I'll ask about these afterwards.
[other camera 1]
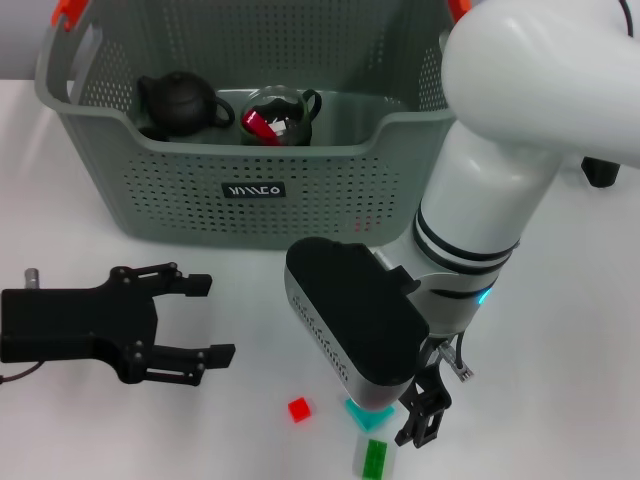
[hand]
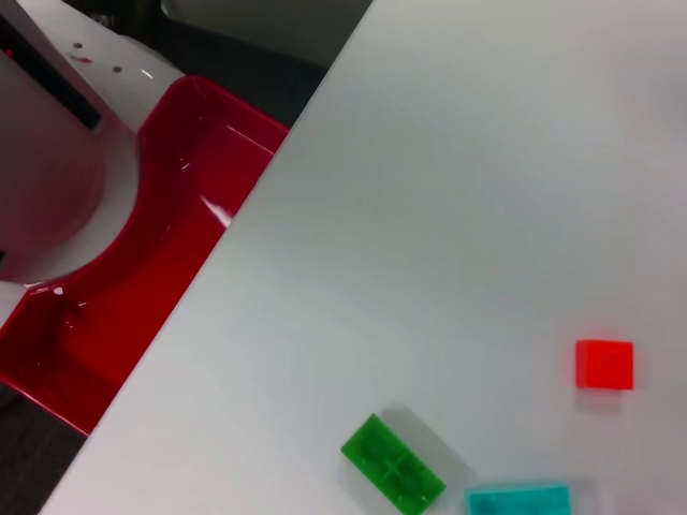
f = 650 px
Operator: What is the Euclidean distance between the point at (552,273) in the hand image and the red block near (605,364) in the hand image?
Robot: 3.5 cm.
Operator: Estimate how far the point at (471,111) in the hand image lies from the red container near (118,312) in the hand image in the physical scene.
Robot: 59.9 cm.
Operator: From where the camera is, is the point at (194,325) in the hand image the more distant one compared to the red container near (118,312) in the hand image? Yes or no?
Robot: No.
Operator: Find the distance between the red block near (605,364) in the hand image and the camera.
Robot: 21.2 cm.
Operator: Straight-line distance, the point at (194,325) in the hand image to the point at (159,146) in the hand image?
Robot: 53.1 cm.
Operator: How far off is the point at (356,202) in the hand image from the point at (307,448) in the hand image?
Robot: 8.6 cm.
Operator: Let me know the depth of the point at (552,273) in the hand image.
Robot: 22.5 cm.
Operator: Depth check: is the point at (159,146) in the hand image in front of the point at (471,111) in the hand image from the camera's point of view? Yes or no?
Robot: No.
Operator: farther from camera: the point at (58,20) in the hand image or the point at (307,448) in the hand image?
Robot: The point at (58,20) in the hand image.
